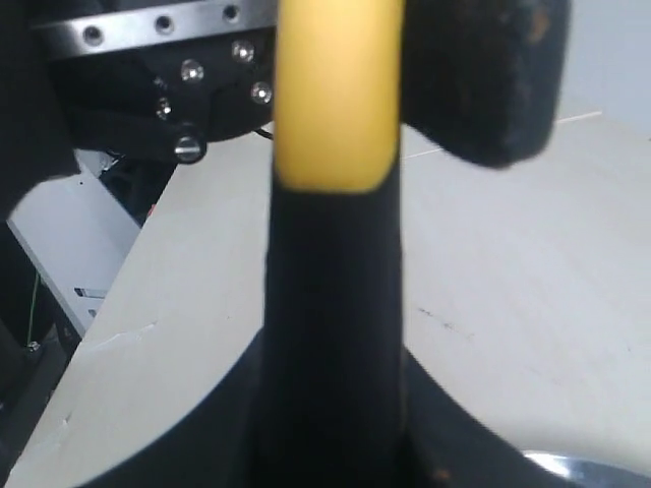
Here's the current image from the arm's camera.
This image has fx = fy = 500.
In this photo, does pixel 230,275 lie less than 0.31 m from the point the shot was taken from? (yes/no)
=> No.
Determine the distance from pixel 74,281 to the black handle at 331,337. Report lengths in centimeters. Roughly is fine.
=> 125 cm.
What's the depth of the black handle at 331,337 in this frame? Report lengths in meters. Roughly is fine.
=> 0.06 m.
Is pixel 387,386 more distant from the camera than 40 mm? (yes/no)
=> Yes.
